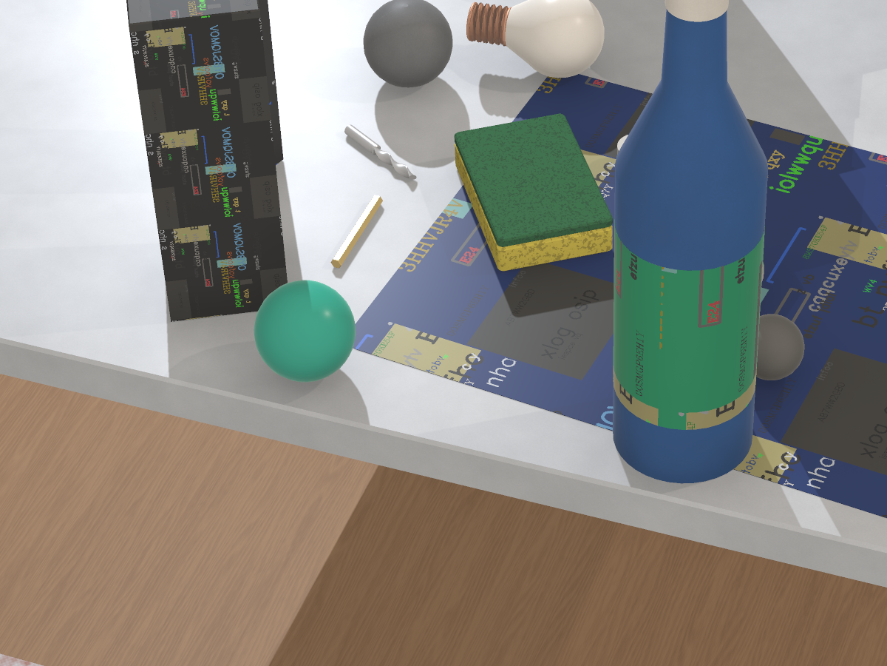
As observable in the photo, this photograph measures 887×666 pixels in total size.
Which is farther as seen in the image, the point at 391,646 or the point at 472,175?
the point at 391,646

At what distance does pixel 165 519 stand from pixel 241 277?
1.092m

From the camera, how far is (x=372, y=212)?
157.7 centimetres

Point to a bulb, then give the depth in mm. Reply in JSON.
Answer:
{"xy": [542, 33], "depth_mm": 1641}

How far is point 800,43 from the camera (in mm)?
1697

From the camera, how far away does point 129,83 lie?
5.547 feet

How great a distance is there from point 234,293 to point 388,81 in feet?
0.721

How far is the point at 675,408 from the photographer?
1.369 meters

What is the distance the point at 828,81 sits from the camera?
1.665 metres

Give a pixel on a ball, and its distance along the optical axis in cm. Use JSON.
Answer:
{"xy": [304, 331], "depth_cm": 143.7}

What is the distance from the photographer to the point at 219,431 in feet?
8.695

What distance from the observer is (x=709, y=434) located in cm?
138.3

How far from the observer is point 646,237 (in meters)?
1.302

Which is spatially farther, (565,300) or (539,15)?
(539,15)

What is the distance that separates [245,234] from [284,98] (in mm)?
213

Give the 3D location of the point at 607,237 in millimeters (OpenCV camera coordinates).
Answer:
(96, -56, 1540)

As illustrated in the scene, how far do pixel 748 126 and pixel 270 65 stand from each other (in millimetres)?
385

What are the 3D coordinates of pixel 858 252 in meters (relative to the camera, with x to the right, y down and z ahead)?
(0.243, -0.047, 1.540)

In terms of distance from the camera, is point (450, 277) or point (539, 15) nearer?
point (450, 277)
